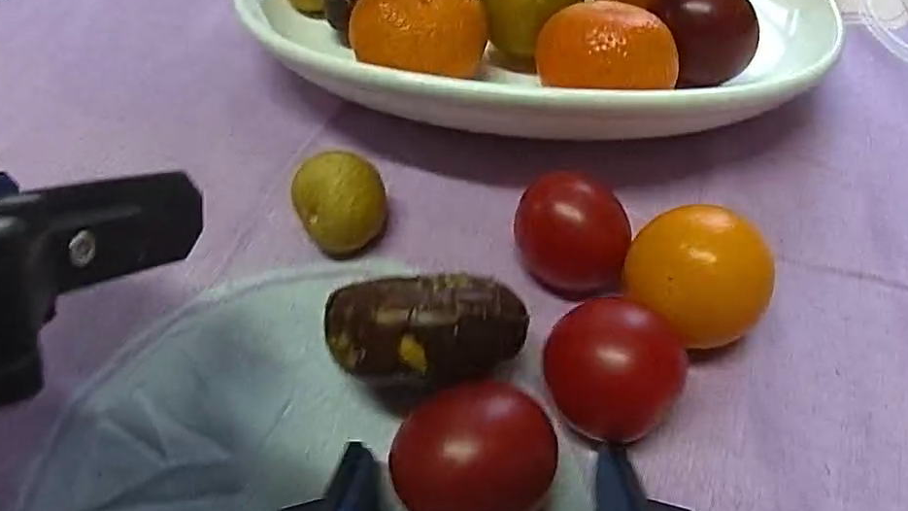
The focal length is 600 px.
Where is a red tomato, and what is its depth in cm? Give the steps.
Location: (616, 365)
Edge pixels: (562, 318), (662, 418)
Size in pixels = √((662 - 562)² + (418 - 318)²) = 141 px
Physical size ≈ 2.9 cm
Depth = focal length × physical size / size in pixels = 600 × 2.9 / 141 = 12.3 cm
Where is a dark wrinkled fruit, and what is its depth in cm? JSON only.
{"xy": [421, 330], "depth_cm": 10.7}
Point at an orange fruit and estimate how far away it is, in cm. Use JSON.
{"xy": [416, 18], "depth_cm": 16.6}
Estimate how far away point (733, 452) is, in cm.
12.7
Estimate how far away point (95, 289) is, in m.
0.16
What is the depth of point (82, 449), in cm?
12.6
